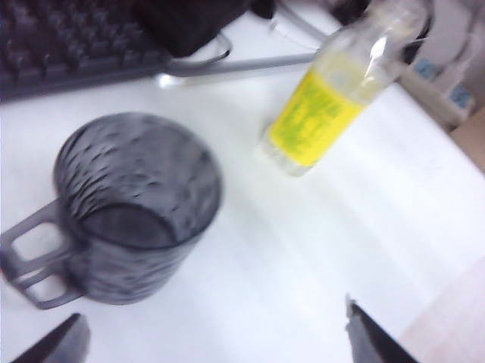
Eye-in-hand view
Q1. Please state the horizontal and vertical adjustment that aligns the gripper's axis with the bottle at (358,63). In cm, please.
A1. 8.4 to the right and 3.5 up

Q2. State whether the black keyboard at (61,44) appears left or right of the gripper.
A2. left

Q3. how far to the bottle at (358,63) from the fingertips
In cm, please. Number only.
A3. 20.8

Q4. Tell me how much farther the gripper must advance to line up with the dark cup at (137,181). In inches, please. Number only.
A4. 5.6

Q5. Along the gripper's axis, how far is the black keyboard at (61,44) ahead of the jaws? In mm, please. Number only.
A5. 233

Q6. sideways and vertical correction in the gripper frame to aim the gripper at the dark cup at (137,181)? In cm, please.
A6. 6.8 to the left and 3.4 down

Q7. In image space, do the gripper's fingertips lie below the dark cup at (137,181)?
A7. yes

